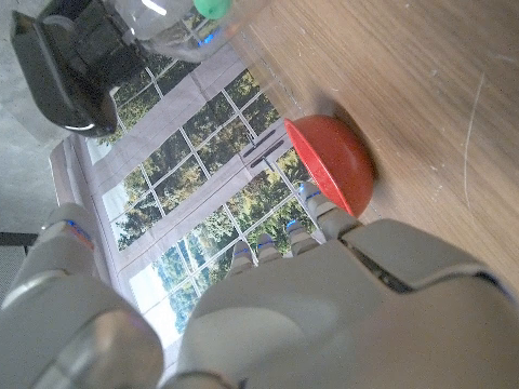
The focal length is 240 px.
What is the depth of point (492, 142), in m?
0.124
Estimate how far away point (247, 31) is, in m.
0.497
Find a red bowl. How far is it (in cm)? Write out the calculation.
Pixel: (332, 152)
Endpoints: (309, 116), (366, 206)
Size in the image = √((366 − 309)² + (206 − 116)²) = 107 px
Actual size ≈ 11.8 cm
Depth = focal length × actual size ÷ size in the image = 240 × 11.8 ÷ 107 = 26.5 cm
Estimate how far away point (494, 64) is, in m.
0.102
